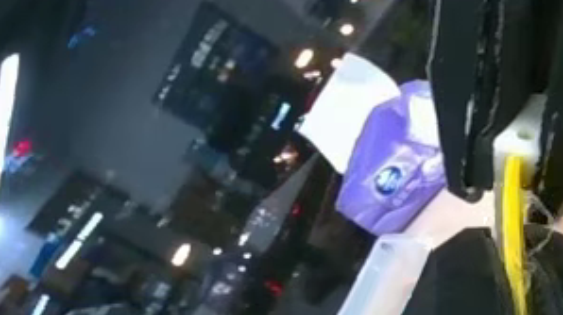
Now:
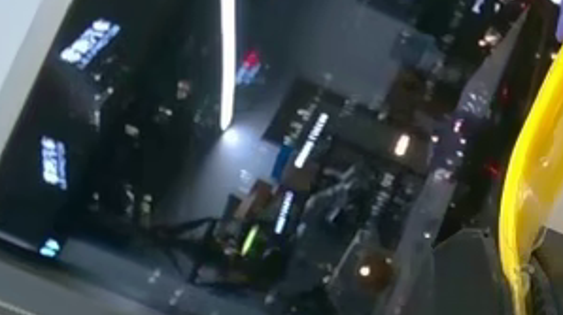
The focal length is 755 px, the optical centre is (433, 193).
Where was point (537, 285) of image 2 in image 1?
on the gripper
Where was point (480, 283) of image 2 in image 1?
on the gripper
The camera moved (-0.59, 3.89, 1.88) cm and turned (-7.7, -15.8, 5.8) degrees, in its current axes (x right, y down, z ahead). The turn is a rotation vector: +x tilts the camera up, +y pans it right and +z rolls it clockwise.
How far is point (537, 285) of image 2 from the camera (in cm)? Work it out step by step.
In image 1: it moves with the camera, so can't triangulate
Depth by eye ≈ 7.9 cm
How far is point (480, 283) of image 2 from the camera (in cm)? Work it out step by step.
In image 1: it moves with the camera, so can't triangulate
Depth by eye ≈ 7.8 cm
